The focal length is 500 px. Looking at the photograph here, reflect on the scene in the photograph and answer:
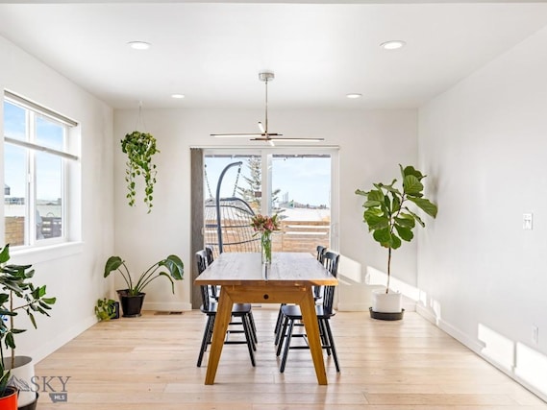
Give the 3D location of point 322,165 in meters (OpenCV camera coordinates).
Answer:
(0.59, -0.48, 6.06)

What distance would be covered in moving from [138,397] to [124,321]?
220 centimetres

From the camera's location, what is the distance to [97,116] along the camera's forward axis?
526 cm

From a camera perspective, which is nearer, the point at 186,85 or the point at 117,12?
the point at 117,12

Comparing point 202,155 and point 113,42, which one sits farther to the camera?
point 202,155

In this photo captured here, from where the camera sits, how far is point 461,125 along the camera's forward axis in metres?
4.56

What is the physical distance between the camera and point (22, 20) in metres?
3.06

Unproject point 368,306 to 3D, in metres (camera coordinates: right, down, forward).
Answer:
(1.12, 1.20, 5.86)

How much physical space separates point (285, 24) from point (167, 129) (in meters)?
3.00

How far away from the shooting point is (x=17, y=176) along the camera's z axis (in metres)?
3.80

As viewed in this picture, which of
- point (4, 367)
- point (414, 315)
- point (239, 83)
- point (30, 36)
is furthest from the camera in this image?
point (414, 315)

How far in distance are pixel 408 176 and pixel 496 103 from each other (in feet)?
4.70

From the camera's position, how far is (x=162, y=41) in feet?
11.3

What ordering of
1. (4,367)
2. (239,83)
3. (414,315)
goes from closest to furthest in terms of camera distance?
(4,367) → (239,83) → (414,315)

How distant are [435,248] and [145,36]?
3544mm

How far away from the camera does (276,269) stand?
370cm

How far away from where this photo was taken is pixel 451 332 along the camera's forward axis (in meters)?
4.70

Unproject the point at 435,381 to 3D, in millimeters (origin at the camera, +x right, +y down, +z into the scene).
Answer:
(1122, 1223, 3464)

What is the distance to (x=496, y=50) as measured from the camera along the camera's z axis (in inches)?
145

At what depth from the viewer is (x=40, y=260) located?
3.87 m

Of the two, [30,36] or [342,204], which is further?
[342,204]

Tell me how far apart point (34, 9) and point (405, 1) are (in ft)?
6.93

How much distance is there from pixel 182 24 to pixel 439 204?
10.5 feet
